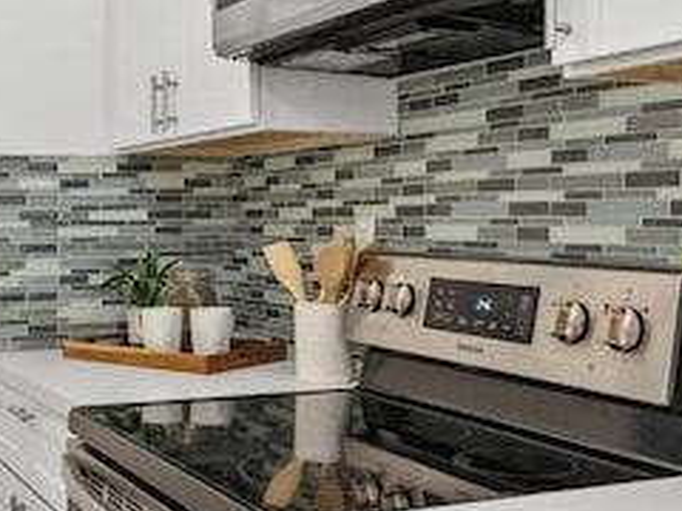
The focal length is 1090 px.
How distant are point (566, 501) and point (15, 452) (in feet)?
4.44

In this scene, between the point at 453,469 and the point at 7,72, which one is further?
the point at 7,72

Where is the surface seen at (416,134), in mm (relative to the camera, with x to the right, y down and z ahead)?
(135, -226, 2081)

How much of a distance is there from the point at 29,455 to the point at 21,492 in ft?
0.34

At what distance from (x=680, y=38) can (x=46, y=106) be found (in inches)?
70.8

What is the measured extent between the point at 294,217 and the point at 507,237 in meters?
0.78

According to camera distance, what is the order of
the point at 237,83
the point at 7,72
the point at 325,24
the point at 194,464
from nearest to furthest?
the point at 194,464
the point at 325,24
the point at 237,83
the point at 7,72

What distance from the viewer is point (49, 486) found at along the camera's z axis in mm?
1974

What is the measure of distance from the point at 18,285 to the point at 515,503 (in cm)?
163

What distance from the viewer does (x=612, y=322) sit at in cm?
151

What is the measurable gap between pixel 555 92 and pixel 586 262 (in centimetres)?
28

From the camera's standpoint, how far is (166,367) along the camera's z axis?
2.28 meters

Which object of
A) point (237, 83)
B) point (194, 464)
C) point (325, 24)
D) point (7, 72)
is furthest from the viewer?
point (7, 72)

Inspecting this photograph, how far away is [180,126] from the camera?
224 cm

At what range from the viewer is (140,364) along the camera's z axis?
91.5 inches

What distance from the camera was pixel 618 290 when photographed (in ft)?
4.98

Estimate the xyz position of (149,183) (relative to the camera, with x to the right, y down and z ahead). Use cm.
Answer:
(-49, -18, 272)

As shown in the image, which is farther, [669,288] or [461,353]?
[461,353]

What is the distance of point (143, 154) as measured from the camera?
8.62ft

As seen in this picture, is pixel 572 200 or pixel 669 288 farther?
pixel 572 200

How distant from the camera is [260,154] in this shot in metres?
2.65

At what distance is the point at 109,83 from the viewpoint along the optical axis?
2.64m

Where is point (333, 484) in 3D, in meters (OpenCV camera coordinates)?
(-0.01, 0.27, 1.31)
